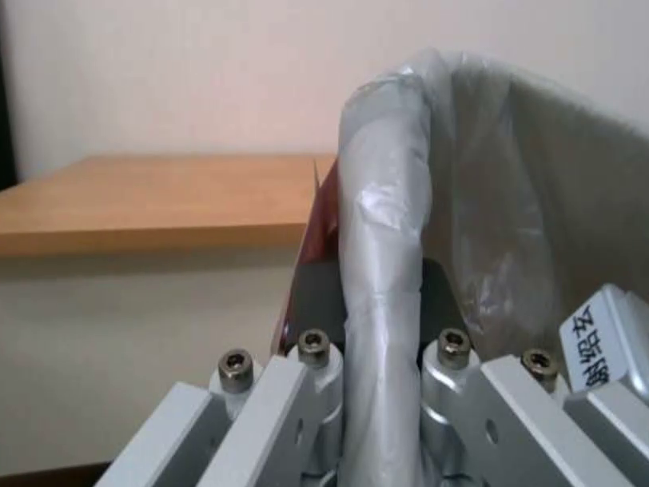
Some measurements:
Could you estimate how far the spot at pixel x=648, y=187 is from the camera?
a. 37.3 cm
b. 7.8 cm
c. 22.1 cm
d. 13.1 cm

d

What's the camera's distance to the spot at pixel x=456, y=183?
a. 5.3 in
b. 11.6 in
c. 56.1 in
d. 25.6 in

a

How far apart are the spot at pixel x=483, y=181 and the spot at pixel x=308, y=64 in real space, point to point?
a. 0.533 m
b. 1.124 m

a

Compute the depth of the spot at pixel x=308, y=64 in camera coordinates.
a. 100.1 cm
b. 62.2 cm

b

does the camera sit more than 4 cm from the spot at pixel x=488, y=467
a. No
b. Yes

b

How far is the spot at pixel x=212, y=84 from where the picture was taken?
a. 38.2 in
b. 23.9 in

b

